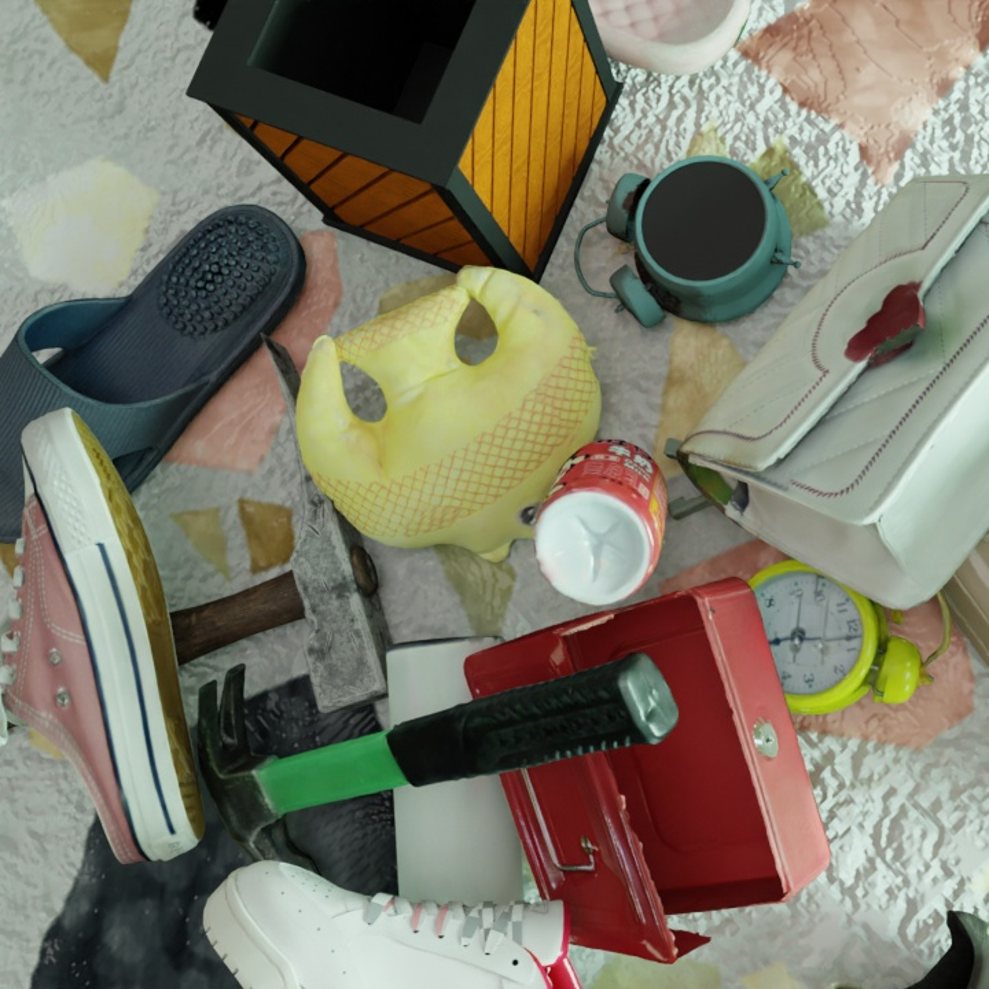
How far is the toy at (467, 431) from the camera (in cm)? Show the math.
Edge pixels: (294, 412), (601, 412)
Physical size parallel to the image plane ≈ 16.7 cm
Size in pixels = 601 - 294 = 307 px
Focal length ≈ 1260 px
Distance from the camera = focal length × physical size / size in pixels = 1260 × 16.7 / 307 = 68.5 cm
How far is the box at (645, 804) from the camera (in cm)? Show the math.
Edge pixels: (574, 618), (687, 953)
Physical size parallel to the image plane ≈ 17.4 cm
Size in pixels = √((687 - 574)² + (953 - 618)²) = 354 px
Distance from the camera = focal length × physical size / size in pixels = 1260 × 17.4 / 354 = 61.9 cm
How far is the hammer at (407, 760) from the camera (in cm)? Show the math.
Edge pixels: (195, 745), (673, 730)
Physical size parallel to the image plane ≈ 22.4 cm
Size in pixels = √((673 - 195)² + (745 - 730)²) = 478 px
Distance from the camera = focal length × physical size / size in pixels = 1260 × 22.4 / 478 = 59.0 cm
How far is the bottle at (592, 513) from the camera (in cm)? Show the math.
Edge pixels: (603, 440), (603, 607)
Physical size parallel to the image plane ≈ 8.5 cm
Size in pixels = 607 - 440 = 167 px
Distance from the camera = focal length × physical size / size in pixels = 1260 × 8.5 / 167 = 64.1 cm
